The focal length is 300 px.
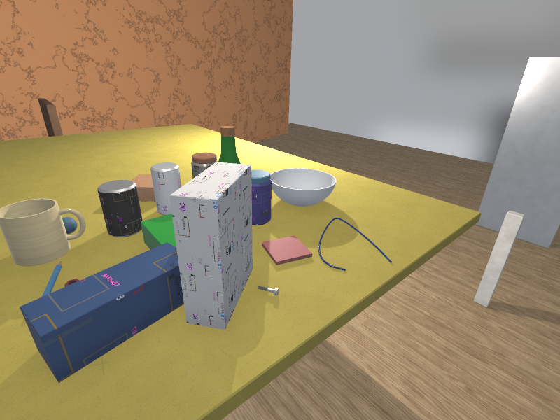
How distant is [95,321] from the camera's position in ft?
1.22

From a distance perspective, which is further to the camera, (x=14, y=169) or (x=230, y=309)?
(x=14, y=169)

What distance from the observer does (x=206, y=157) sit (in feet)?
2.59

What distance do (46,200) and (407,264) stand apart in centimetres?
72.6

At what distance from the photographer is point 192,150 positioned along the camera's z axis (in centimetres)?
138.5

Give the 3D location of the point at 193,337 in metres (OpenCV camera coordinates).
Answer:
(-0.121, 0.177, 0.423)

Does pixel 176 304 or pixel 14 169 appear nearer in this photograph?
pixel 176 304

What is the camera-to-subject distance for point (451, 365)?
1220 mm

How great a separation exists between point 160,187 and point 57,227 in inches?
8.83

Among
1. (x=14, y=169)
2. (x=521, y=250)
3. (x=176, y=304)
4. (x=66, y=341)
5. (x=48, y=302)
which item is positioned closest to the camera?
(x=66, y=341)

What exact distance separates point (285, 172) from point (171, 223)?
41.2cm

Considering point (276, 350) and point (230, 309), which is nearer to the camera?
point (276, 350)

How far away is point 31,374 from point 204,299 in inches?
8.48

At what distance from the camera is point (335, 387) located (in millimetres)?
1120

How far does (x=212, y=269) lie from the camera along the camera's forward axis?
15.53 inches

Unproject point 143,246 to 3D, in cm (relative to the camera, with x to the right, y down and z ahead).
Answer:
(-28.5, 7.5, 63.4)

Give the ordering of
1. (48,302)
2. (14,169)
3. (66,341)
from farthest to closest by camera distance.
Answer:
(14,169) → (48,302) → (66,341)

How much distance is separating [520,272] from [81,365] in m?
2.22

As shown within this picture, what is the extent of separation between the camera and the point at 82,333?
362mm

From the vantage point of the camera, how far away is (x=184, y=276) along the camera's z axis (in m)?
0.41

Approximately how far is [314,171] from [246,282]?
0.49 metres

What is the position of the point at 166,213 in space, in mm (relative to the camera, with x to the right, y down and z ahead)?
(-285, 10, 760)

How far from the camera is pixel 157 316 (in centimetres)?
44.5
